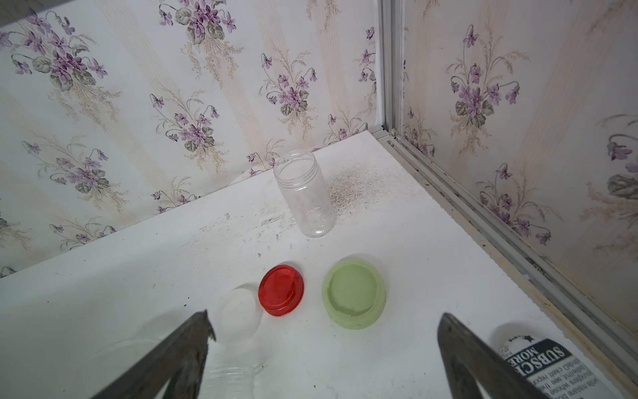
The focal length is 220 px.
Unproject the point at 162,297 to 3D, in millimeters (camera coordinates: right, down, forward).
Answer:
(-254, 148, 358)

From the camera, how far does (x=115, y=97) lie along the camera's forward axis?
416 mm

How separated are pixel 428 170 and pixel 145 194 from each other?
2.075ft

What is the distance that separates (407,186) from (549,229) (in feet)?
0.628

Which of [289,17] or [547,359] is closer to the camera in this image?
[547,359]

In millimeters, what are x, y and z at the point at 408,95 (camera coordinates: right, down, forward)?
(195, -213, 498)

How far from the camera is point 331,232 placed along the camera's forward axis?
368 mm

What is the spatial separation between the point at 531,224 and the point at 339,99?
0.420 metres

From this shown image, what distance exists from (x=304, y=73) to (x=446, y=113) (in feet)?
0.964

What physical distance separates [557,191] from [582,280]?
110 mm

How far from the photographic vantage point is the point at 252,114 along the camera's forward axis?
0.499m

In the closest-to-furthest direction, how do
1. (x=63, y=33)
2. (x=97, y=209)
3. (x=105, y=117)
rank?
(x=63, y=33)
(x=105, y=117)
(x=97, y=209)

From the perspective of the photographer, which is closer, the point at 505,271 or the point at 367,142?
the point at 505,271

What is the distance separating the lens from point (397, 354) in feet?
0.787

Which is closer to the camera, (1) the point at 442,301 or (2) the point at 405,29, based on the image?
(1) the point at 442,301

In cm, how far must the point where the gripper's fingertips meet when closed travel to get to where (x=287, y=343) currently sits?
21.4

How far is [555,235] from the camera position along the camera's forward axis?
11.63 inches

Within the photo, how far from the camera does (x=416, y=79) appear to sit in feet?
1.503

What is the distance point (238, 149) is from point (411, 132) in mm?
416

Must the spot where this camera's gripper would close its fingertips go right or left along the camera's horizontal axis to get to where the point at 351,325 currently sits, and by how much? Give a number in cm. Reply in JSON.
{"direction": "right", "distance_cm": 3.4}

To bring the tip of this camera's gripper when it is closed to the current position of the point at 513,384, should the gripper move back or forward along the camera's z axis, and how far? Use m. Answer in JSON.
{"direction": "back", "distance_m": 0.037}

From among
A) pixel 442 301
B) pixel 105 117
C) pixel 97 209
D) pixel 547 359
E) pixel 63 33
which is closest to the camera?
pixel 547 359

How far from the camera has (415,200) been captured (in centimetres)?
37.2

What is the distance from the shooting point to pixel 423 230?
33.1 centimetres

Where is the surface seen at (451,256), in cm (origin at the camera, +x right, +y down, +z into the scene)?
(17.3, 7.3, 29.7)

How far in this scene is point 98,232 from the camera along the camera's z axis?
0.536m

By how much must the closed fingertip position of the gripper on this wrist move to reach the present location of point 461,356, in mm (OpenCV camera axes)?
(46, -1, -21)
